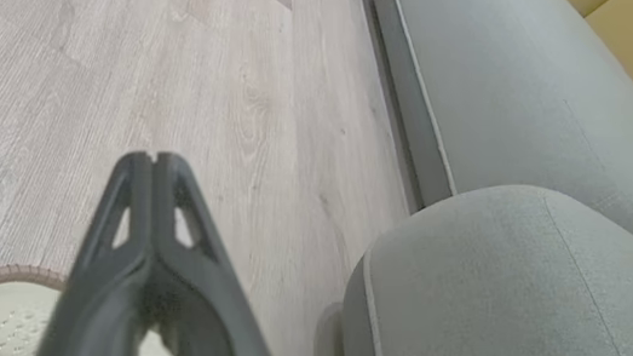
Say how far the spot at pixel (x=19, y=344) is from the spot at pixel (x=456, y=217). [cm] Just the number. 48.7
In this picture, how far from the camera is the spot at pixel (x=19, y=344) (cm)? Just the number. 44.3
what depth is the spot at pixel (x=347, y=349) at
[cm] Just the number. 76.3
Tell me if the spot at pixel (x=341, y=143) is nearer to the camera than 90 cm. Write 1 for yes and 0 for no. 0
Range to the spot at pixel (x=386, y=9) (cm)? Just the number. 163.0
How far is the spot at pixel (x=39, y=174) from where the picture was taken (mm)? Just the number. 630
